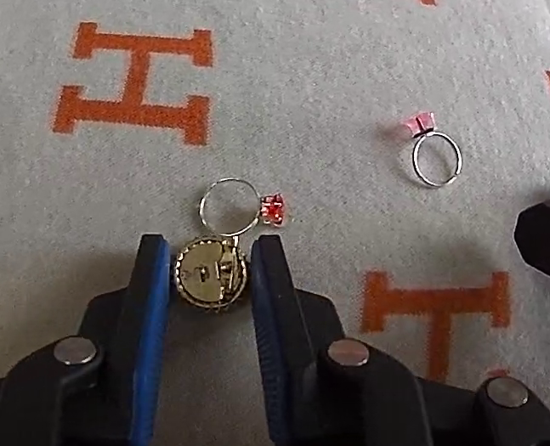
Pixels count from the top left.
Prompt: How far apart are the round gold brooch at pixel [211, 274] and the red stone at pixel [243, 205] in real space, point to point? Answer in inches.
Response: 0.9 inches.

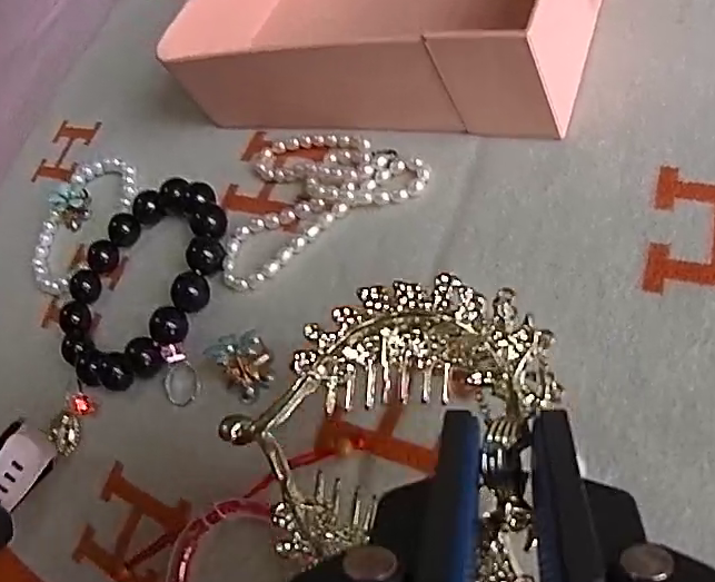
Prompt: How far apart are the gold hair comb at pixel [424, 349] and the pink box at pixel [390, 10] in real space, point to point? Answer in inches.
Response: 7.9 inches.

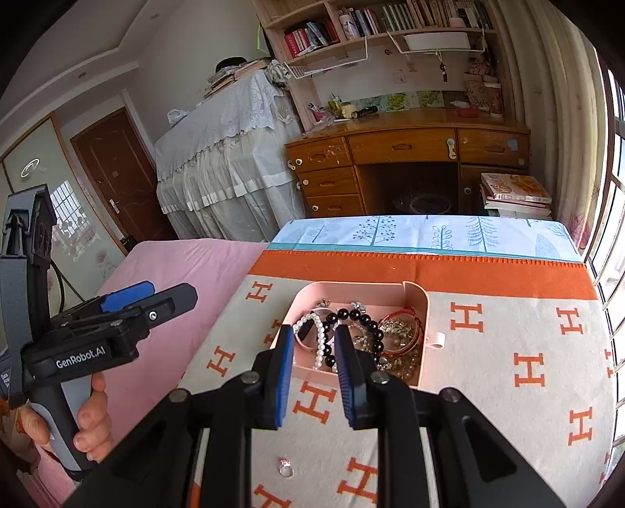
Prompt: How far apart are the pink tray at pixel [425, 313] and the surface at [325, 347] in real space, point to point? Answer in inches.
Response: 4.9 inches.

